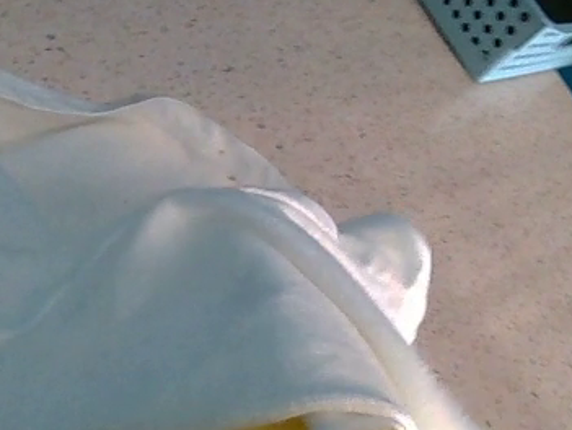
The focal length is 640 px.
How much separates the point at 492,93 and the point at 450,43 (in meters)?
0.058

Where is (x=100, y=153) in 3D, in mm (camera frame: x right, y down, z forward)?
(-93, -31, 321)

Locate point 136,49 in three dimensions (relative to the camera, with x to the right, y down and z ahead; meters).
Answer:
(-0.088, -0.098, 0.377)

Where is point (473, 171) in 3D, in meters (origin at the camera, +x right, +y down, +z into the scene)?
(0.144, -0.033, 0.482)

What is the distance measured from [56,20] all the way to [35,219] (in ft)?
0.448

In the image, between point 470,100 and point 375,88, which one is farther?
point 470,100

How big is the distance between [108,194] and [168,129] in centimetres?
5.3

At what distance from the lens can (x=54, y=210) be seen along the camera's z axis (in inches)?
11.46

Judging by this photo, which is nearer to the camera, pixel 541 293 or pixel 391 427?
pixel 391 427

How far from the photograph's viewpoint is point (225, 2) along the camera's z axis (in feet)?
1.433

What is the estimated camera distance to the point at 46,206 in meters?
0.292

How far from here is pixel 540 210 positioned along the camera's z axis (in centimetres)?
50.1

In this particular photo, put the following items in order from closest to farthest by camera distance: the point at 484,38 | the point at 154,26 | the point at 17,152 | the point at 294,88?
1. the point at 17,152
2. the point at 154,26
3. the point at 294,88
4. the point at 484,38

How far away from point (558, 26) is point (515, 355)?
258mm

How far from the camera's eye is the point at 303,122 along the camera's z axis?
416 mm

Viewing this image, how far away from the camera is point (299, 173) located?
392 mm

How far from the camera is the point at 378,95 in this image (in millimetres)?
471

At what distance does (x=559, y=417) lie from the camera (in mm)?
400

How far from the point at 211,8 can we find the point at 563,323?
330 mm

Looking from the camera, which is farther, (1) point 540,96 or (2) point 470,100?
(1) point 540,96

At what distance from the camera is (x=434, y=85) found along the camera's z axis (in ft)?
1.686

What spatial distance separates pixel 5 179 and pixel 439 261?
0.264m

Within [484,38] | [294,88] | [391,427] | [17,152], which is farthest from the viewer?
[484,38]
